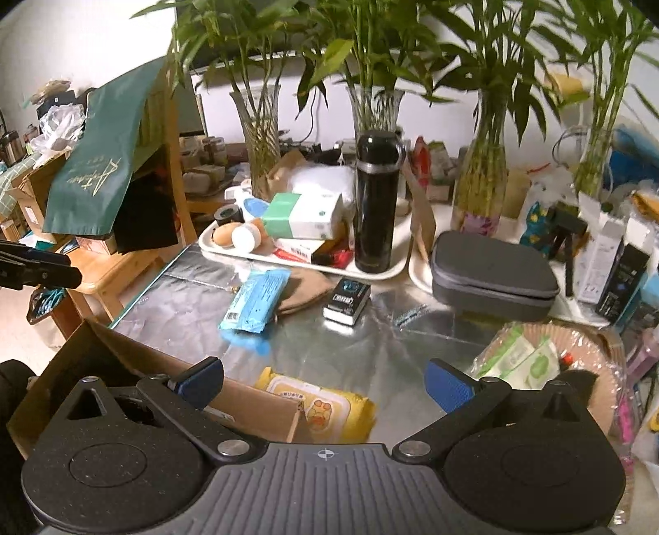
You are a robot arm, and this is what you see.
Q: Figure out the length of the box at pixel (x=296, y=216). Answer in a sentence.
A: Tip to tip, the box at pixel (x=296, y=216) measures about 0.142 m.
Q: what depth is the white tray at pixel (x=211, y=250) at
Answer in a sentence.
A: The white tray at pixel (x=211, y=250) lies at roughly 0.604 m from the camera.
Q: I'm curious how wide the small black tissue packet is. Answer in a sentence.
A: The small black tissue packet is approximately 0.052 m in width.
